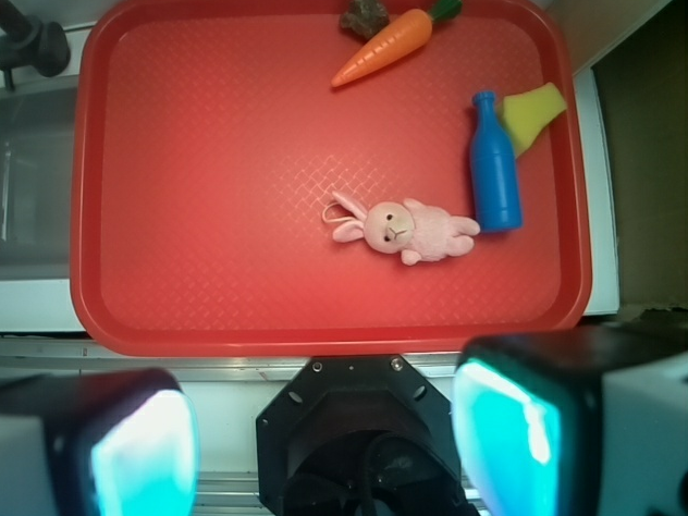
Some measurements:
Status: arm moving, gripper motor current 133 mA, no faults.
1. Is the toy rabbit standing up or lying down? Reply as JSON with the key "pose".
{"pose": "lying down"}
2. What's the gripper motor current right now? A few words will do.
133 mA
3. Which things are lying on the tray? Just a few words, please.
Bunny, bottle, carrot, yellow piece, dark lump
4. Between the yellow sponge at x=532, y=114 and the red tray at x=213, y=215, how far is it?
26.1 centimetres.
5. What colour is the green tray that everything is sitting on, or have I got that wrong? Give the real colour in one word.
Red
